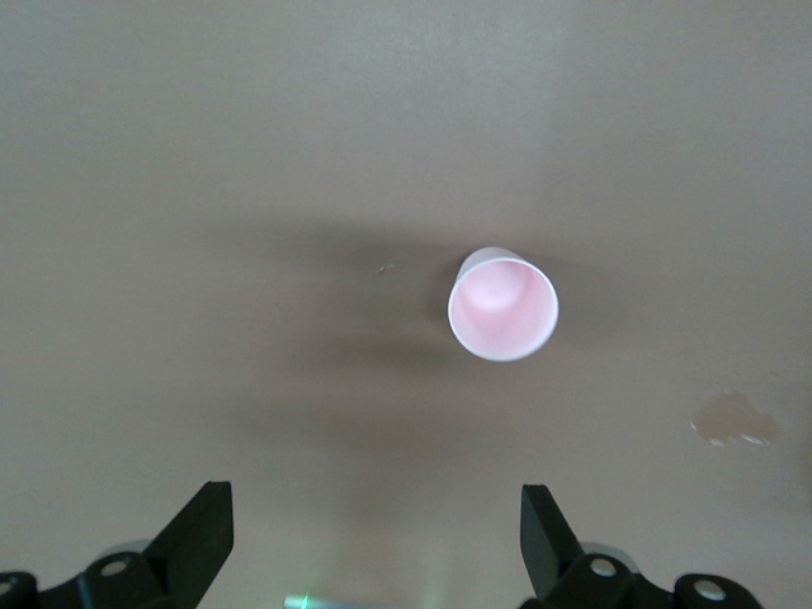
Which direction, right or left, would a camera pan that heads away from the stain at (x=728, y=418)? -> left
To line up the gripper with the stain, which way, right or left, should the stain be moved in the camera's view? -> left
